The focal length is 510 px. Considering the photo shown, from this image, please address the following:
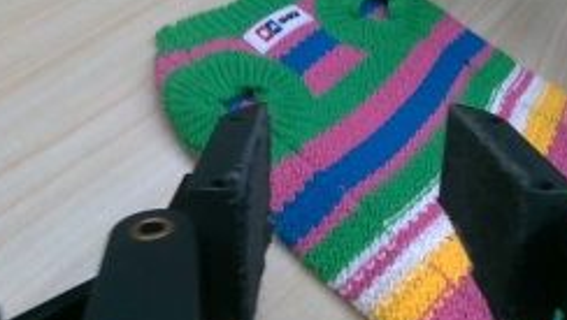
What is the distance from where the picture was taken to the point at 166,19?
0.836 feet

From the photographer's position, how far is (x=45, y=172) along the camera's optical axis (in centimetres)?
19.9

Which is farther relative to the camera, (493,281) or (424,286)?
(424,286)

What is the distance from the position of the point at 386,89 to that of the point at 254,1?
8.4cm

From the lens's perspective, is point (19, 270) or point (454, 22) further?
point (454, 22)

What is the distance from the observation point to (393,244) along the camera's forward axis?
0.191 meters

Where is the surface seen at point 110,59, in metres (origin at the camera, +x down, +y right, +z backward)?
(-0.047, -0.080, -0.235)

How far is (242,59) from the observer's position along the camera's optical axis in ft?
0.769

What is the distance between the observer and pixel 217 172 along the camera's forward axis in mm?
78

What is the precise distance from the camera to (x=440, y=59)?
0.250 meters

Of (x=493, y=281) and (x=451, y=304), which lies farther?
(x=451, y=304)

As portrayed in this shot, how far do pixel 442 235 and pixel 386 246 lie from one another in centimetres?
2.4

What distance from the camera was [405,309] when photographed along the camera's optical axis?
17.8 cm

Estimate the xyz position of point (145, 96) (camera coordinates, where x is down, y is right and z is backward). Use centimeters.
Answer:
(-2.9, -6.1, -22.6)

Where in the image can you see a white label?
[277, 28]

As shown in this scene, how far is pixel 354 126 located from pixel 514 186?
14.9cm

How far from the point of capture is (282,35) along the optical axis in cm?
24.5

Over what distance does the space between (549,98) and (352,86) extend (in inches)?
4.07
